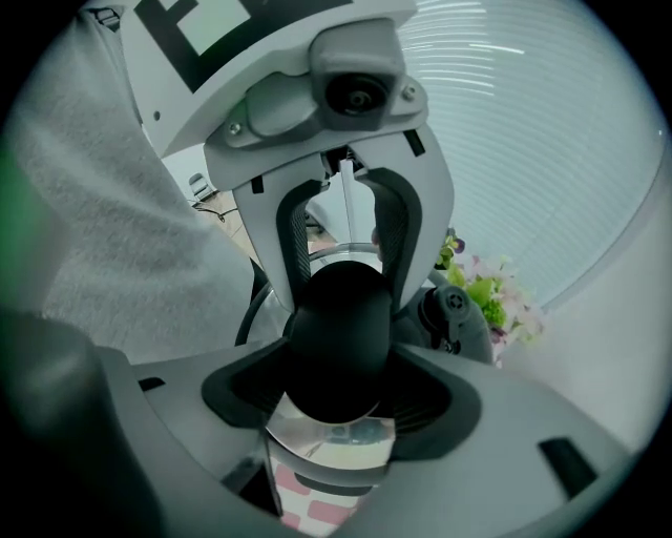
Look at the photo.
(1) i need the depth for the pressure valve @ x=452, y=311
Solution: 85 millimetres
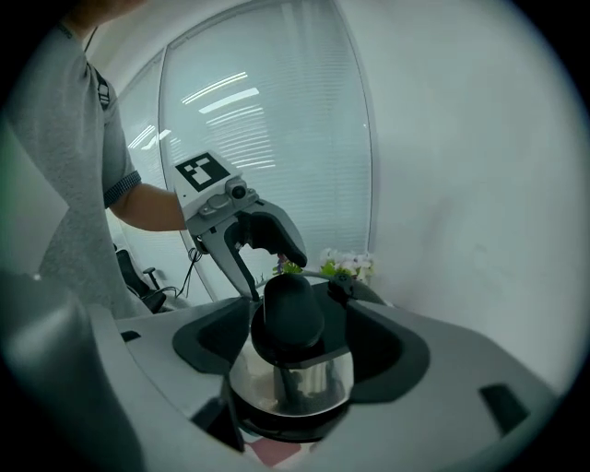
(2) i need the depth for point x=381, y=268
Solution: 615 millimetres
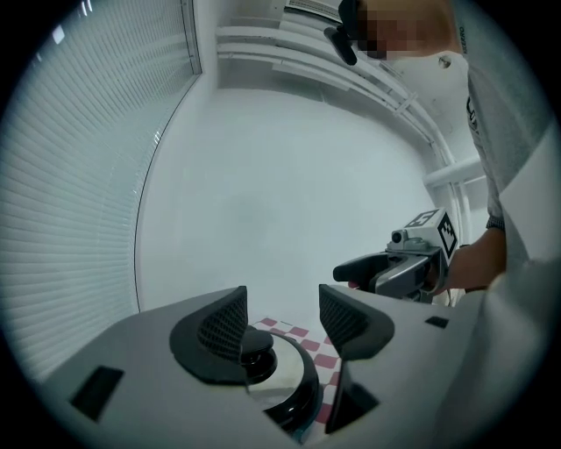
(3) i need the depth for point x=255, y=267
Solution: 708 millimetres
